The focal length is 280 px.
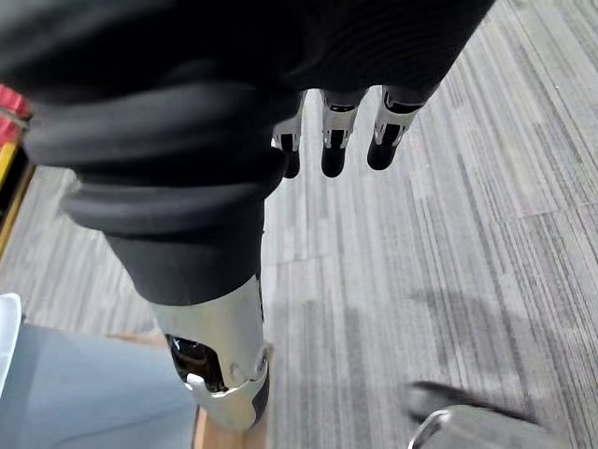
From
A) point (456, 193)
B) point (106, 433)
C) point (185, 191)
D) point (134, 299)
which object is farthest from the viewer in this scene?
point (134, 299)

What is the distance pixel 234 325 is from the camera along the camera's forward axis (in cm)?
6.5

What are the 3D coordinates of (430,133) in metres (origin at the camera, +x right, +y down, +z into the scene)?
(0.332, -0.243, 0.682)

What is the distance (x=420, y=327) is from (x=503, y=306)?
14.1 centimetres

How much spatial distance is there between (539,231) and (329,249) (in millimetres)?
400

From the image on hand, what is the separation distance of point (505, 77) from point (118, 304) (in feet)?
4.34

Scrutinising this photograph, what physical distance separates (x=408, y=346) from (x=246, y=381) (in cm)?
54.4

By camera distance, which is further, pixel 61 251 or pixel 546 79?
pixel 61 251

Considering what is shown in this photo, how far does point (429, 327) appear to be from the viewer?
0.53m

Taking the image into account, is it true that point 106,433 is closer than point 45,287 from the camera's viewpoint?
Yes

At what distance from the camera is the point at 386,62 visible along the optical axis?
0.191ft

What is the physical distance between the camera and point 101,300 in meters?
1.08

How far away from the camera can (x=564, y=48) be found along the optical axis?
60.9 cm

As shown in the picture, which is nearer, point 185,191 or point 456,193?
point 185,191

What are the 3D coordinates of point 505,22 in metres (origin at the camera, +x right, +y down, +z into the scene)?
(0.532, -0.528, 0.700)

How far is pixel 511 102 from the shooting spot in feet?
2.04

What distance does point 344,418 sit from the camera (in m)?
0.54

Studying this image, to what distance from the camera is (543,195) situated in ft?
1.73

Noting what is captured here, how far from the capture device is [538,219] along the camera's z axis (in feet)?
1.70

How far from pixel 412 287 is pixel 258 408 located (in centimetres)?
55.2

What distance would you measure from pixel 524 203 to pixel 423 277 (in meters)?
0.23

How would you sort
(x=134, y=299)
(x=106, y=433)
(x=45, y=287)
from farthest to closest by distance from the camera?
(x=45, y=287) > (x=134, y=299) > (x=106, y=433)

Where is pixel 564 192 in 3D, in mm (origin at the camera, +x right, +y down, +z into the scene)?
(498, -78, 514)
